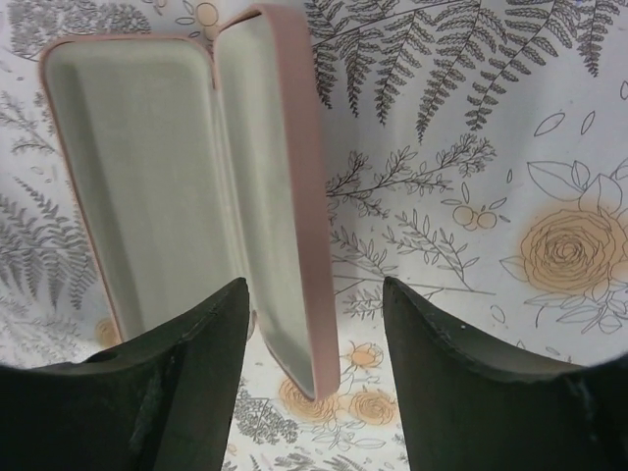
Q: Operator question: is the case @ column 192, row 152 to the gripper's left in this view?
a. No b. Yes
A: b
Q: Estimate depth: the case @ column 192, row 152.
a. 20.0 cm b. 35.7 cm
A: a
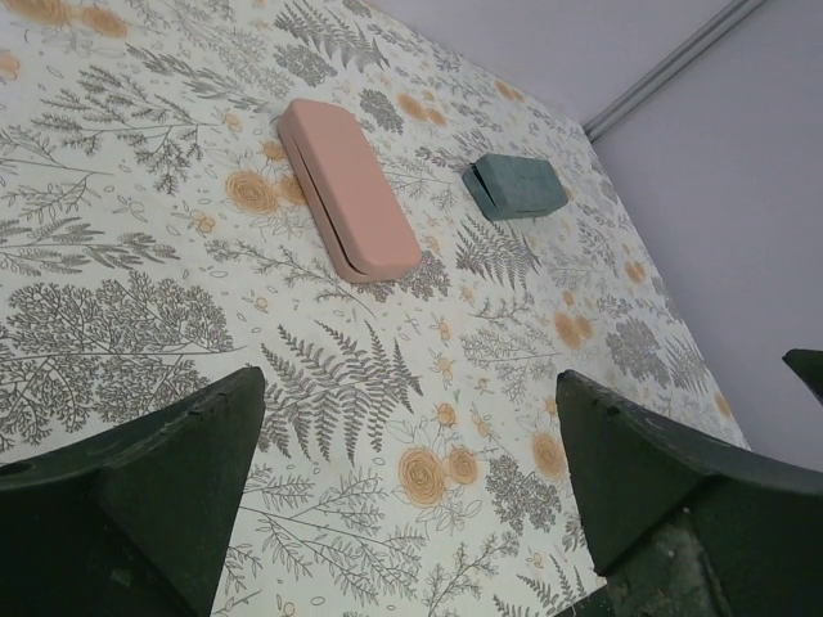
Q: Operator question: is the pink case @ column 361, row 221 to the gripper's left in this view?
a. No b. Yes
A: b
Q: Estimate depth: the pink case @ column 361, row 221.
a. 38.2 cm b. 25.8 cm c. 17.4 cm d. 56.6 cm
A: a
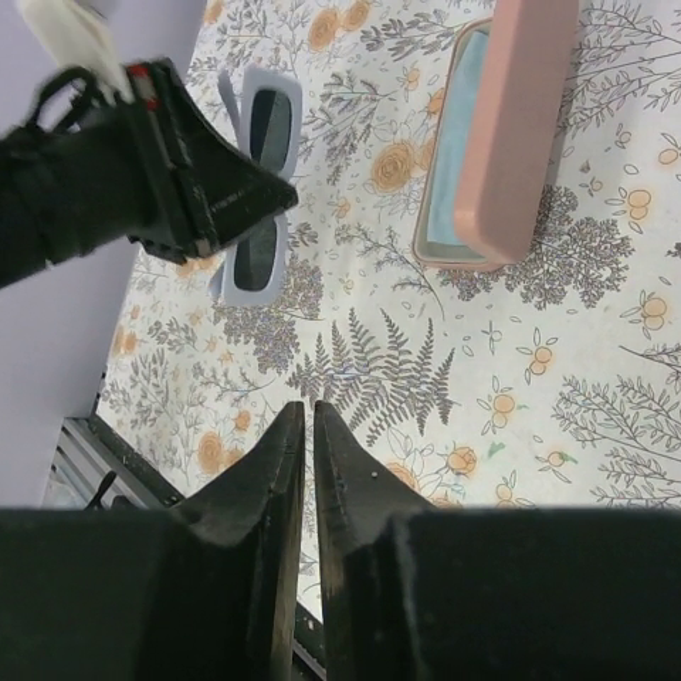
Q: Operator question: is the pink case @ column 531, row 31 to the gripper's left in this view?
a. Yes b. No
A: b
Q: Estimate depth: the pink case @ column 531, row 31.
a. 15.3 cm b. 87.8 cm c. 49.1 cm d. 27.4 cm
A: d
